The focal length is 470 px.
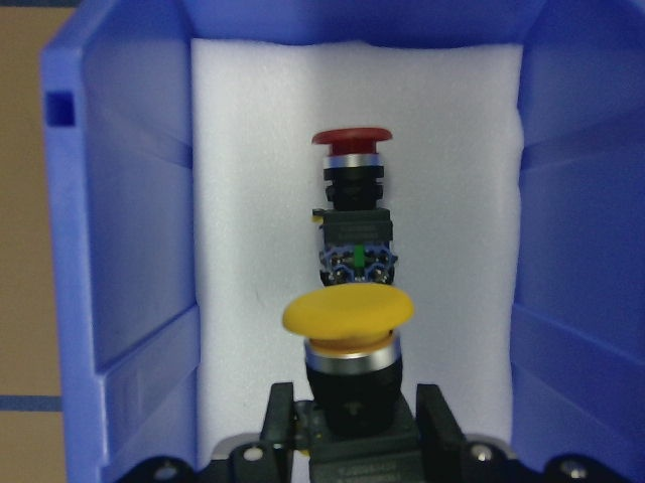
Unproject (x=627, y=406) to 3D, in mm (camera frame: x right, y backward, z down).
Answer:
(113, -174, 61)

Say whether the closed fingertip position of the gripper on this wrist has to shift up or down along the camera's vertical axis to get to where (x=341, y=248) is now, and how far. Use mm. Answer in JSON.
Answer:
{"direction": "up", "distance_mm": 55}

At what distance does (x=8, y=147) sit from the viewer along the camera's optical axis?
27.8cm

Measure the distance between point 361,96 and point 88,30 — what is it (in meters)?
0.14

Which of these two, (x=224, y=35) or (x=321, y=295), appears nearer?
(x=321, y=295)

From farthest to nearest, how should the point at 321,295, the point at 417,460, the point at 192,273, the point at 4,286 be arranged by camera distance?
the point at 4,286, the point at 192,273, the point at 321,295, the point at 417,460

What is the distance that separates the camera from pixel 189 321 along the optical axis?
0.24m

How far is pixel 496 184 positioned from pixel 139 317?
0.628 feet

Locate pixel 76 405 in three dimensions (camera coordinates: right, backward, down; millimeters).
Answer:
(-83, -156, 54)

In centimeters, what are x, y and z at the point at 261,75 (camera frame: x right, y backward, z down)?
(-3.4, -24.8, -8.9)

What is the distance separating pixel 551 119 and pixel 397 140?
7.5cm

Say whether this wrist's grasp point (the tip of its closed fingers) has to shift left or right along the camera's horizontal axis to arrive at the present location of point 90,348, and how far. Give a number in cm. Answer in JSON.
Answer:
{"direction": "left", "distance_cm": 8.9}

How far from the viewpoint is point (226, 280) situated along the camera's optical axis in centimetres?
25.9

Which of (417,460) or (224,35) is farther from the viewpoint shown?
(224,35)

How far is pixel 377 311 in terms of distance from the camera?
143 mm

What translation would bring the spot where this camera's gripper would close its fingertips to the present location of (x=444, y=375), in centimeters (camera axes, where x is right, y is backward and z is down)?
(5.6, -10.6, 1.8)

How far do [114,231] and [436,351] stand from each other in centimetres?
18.2

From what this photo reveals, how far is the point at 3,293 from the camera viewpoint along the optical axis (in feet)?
0.94

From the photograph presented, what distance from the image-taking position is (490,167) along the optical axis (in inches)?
10.01

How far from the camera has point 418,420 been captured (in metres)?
0.15

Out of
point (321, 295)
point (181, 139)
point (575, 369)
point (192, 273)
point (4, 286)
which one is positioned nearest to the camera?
point (321, 295)

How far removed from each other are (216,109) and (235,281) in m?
0.09

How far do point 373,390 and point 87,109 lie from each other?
0.13m

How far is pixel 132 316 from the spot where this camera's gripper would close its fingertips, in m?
0.09

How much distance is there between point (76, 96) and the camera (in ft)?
0.47

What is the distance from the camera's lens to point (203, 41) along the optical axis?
0.25 meters

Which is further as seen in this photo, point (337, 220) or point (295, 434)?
point (337, 220)
